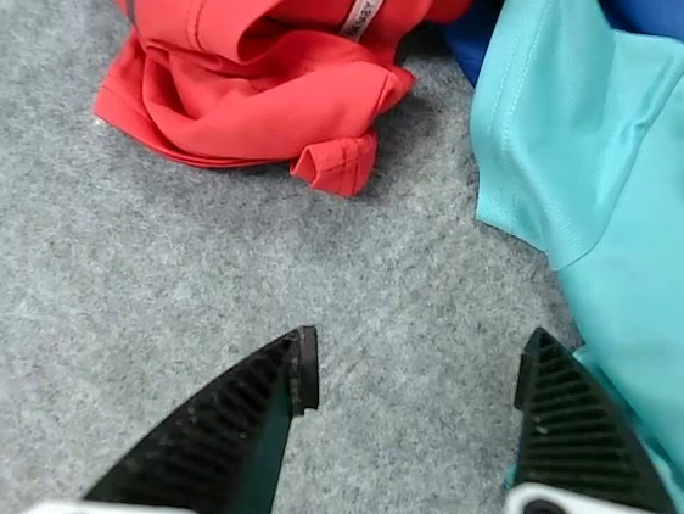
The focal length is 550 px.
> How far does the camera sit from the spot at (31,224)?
23.1 centimeters
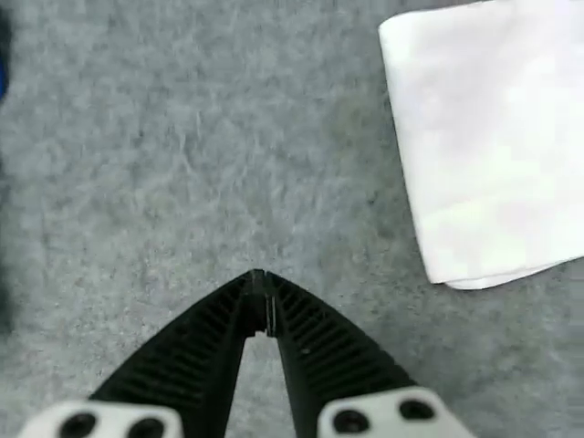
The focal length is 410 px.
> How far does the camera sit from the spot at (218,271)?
23.0 centimeters
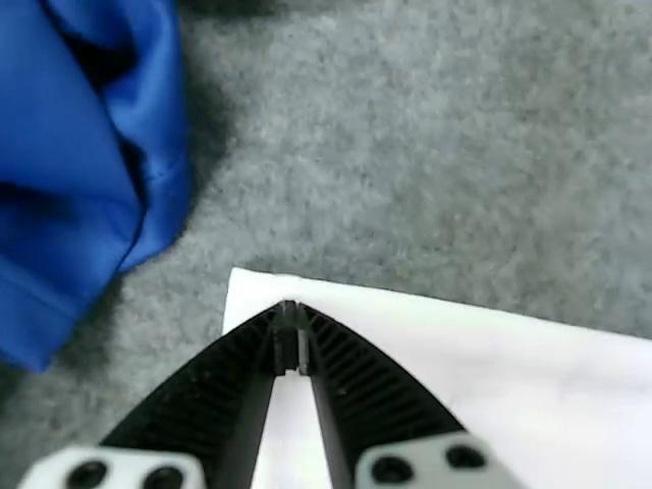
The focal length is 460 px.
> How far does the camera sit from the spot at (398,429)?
8.3 centimeters
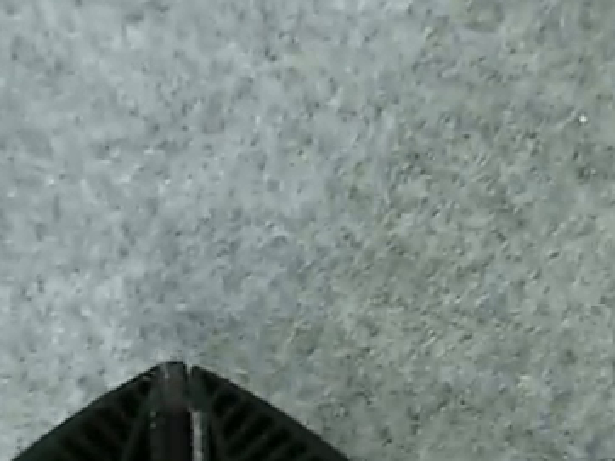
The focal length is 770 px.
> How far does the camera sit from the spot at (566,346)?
14.7 centimeters
